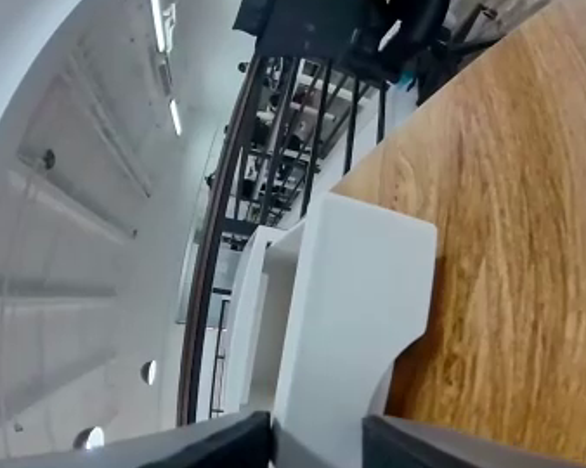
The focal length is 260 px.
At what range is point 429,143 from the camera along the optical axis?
160 mm

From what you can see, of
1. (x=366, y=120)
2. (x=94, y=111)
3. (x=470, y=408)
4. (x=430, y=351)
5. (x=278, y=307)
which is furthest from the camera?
(x=94, y=111)

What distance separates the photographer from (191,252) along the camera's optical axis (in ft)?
18.28

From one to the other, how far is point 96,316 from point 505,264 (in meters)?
5.75

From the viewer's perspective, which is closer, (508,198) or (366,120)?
(508,198)

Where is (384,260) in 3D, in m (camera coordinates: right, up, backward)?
(0.039, -0.011, -0.108)

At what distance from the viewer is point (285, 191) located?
3.80m

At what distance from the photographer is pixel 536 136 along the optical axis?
0.09 meters

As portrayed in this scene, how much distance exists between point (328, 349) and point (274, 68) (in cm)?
269.5

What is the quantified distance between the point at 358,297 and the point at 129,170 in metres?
5.96

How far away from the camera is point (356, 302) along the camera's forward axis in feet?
0.34

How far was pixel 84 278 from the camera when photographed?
151.89 inches

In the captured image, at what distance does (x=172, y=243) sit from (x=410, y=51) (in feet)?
18.10

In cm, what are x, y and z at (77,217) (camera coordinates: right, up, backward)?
(-331.0, 38.8, -353.8)

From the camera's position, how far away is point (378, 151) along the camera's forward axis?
0.754ft

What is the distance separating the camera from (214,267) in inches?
42.04

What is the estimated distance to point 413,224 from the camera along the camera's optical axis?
0.11 m

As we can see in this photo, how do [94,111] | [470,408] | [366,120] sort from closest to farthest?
[470,408], [366,120], [94,111]

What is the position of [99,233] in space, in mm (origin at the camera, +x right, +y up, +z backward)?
(-3484, 144, -4282)

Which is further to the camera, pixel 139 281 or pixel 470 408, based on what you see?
pixel 139 281

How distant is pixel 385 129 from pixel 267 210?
99.7 centimetres

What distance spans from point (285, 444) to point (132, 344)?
20.224 feet

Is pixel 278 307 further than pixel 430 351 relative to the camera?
Yes
